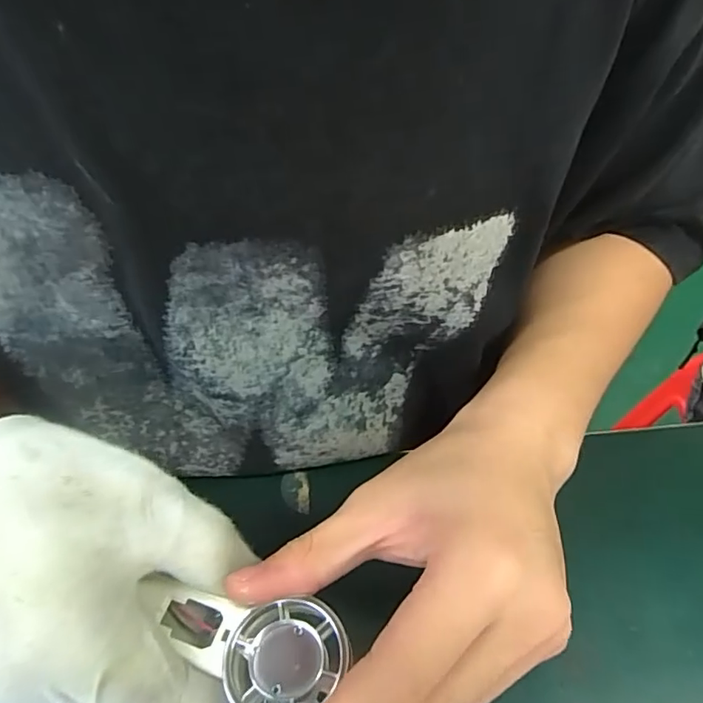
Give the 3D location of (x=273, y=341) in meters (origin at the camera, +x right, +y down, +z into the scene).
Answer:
(-0.036, -0.003, 0.251)

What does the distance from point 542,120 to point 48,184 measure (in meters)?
0.172

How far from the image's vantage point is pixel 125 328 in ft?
0.750

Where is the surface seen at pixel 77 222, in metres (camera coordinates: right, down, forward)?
(-0.095, -0.043, 0.192)

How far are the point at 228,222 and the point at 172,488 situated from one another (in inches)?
3.84

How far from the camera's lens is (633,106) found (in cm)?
23.4

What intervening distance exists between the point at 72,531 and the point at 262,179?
128 mm

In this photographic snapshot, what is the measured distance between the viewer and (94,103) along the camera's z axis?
16.7 cm

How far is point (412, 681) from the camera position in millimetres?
138

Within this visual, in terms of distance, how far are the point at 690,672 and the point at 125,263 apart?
31.4 centimetres

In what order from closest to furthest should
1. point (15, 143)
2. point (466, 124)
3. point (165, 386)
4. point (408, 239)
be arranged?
1. point (15, 143)
2. point (466, 124)
3. point (408, 239)
4. point (165, 386)

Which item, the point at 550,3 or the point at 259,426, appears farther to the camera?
the point at 259,426

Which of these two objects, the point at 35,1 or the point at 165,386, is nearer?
the point at 35,1

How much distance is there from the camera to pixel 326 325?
10.13 inches

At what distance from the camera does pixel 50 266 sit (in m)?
0.202

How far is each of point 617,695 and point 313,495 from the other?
0.181m

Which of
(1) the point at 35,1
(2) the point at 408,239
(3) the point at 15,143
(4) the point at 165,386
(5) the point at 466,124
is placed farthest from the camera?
(4) the point at 165,386

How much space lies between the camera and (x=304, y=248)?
214mm

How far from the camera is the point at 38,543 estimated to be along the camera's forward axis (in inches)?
5.74

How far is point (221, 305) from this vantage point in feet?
0.753

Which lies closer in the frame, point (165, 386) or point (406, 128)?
point (406, 128)

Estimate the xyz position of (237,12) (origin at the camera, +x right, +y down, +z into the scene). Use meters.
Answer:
(-0.032, -0.093, 0.160)

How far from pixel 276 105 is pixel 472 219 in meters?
0.087
